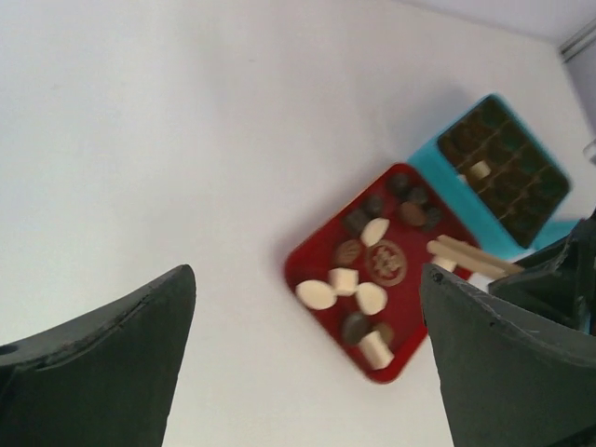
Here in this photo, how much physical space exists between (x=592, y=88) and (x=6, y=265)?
3.238ft

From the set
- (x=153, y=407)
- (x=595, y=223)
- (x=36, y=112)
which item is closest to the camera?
(x=153, y=407)

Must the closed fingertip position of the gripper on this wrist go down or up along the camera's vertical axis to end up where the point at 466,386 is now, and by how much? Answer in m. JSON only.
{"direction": "down", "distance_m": 0.025}

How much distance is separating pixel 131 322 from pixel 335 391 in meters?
0.34

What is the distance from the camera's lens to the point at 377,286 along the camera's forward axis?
45.0 centimetres

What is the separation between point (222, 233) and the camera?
0.41 metres

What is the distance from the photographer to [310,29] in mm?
552

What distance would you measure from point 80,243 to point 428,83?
51.5 centimetres

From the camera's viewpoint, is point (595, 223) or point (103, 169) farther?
point (103, 169)

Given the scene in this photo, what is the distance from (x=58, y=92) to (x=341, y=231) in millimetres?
325

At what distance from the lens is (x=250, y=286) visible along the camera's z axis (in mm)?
404

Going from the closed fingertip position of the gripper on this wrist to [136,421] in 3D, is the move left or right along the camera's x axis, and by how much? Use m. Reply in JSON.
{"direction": "left", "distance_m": 0.043}

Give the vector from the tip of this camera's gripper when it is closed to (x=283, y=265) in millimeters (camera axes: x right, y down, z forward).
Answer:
(-18, 26, 273)

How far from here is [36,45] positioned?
41.3 cm

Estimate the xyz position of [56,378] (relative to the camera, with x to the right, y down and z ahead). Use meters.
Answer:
(-0.041, 0.026, 0.069)

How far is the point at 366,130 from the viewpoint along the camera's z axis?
0.53 m

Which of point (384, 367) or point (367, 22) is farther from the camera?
point (367, 22)

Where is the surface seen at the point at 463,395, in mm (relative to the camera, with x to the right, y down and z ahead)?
(45, 47, 106)

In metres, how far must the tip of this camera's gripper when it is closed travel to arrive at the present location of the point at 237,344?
0.26

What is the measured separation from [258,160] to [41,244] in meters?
0.23

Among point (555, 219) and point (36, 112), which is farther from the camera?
point (555, 219)

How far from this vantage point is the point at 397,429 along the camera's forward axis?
0.40 meters

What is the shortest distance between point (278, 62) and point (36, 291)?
0.37 meters

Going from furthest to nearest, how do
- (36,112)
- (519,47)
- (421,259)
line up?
(519,47) > (421,259) > (36,112)

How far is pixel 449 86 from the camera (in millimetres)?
615

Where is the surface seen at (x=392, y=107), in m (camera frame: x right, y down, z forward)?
(0.133, -0.163, 0.557)

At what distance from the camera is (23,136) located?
37.9 cm
